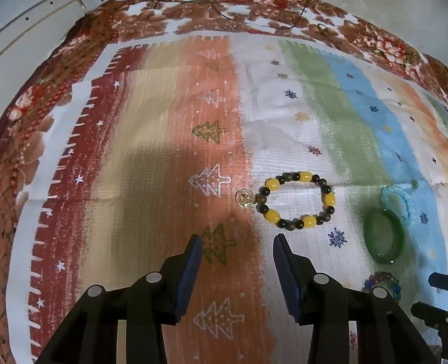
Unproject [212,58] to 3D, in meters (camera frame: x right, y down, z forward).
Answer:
(-0.024, -0.237, 0.344)

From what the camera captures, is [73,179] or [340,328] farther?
[73,179]

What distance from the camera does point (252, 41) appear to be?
399 millimetres

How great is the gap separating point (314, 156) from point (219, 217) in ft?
0.47

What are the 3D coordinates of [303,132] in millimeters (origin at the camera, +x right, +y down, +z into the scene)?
(108, -68, 261)

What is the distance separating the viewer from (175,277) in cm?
8.0

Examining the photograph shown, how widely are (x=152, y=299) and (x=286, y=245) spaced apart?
73 millimetres

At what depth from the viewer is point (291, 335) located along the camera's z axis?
0.459 ft

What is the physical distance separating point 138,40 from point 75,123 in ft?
1.00

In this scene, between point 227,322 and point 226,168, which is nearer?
point 227,322

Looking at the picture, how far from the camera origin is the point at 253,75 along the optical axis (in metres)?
0.32

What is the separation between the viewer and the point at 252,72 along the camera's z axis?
1.067ft

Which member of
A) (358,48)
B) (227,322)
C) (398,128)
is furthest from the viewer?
(358,48)

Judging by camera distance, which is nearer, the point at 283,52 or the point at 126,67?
the point at 126,67

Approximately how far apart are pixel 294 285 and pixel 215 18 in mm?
658

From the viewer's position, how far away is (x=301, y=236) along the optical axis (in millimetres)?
192

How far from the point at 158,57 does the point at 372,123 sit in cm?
43.4

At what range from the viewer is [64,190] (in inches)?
7.96

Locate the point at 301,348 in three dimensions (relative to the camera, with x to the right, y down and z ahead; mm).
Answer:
(69, 154, 132)

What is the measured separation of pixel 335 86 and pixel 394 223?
0.933 ft

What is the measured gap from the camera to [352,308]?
57mm

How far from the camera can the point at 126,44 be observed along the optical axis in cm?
39.0

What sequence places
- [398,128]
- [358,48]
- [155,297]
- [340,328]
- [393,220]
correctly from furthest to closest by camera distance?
1. [358,48]
2. [398,128]
3. [393,220]
4. [155,297]
5. [340,328]
